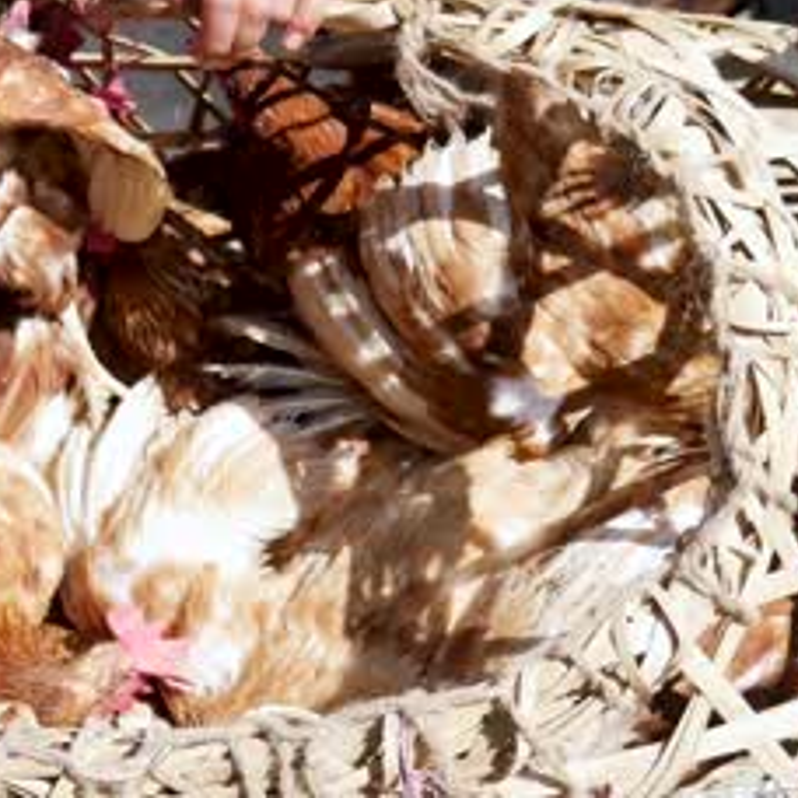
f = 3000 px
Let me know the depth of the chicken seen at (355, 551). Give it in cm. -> The camera is 150.1 cm from the chicken seen at (355, 551).
